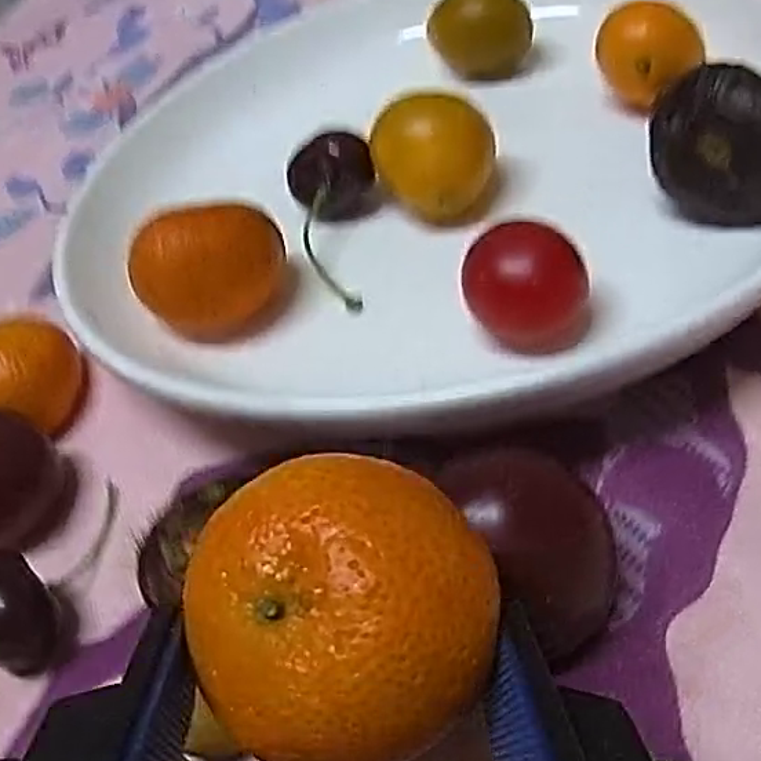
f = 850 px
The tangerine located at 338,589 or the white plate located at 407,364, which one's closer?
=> tangerine
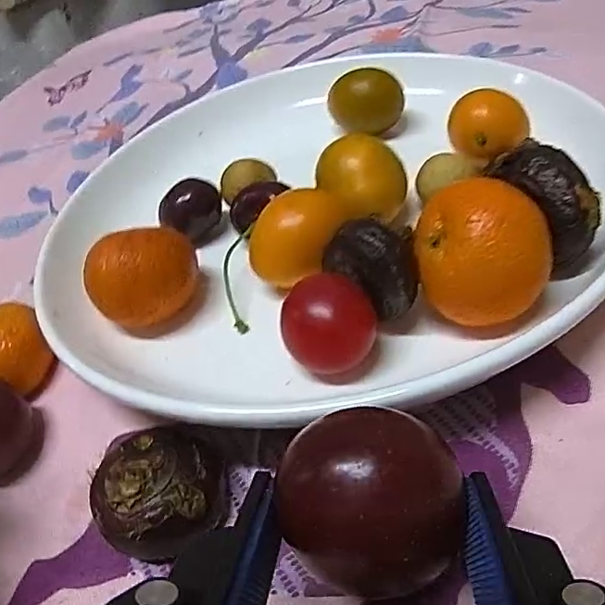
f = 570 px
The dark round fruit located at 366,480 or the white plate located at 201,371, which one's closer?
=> dark round fruit
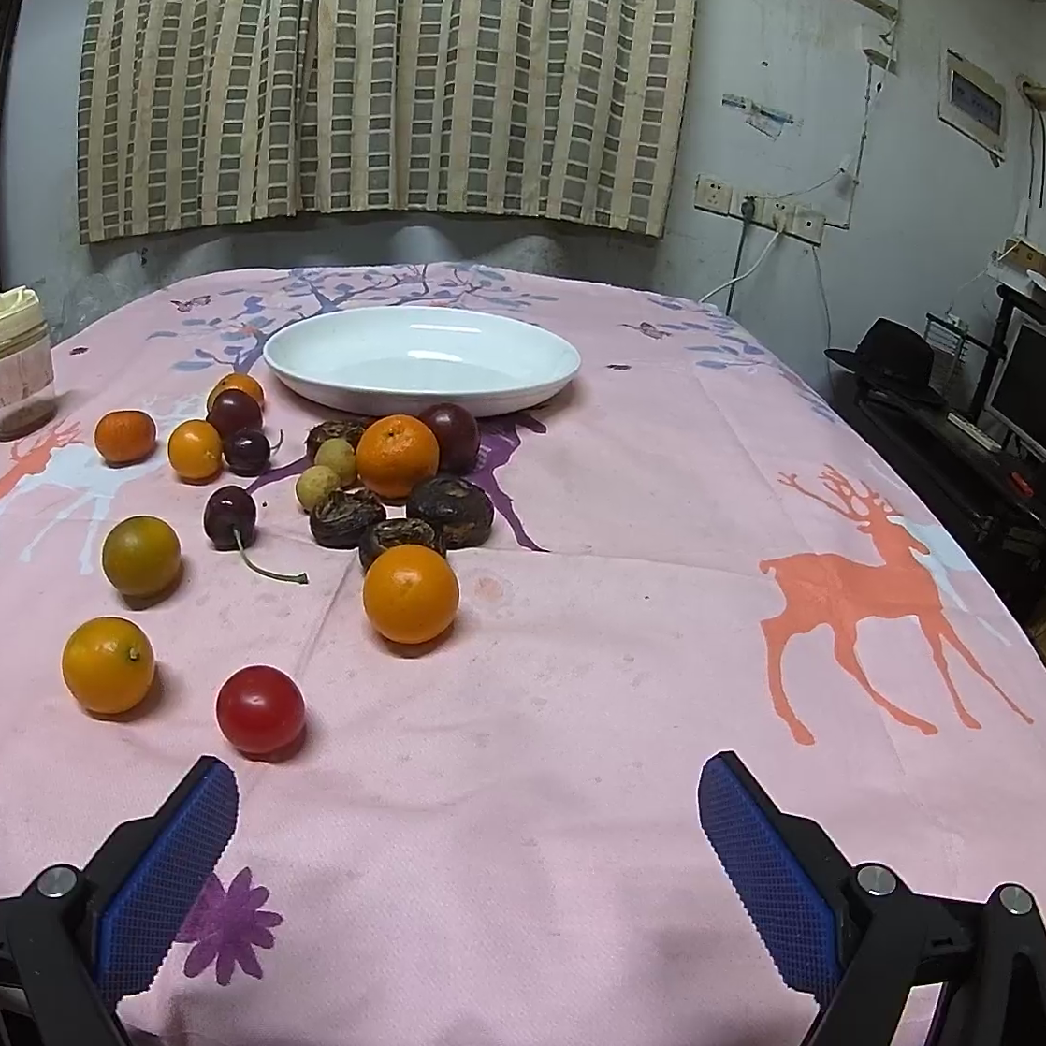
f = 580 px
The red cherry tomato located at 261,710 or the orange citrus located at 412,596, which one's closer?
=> red cherry tomato
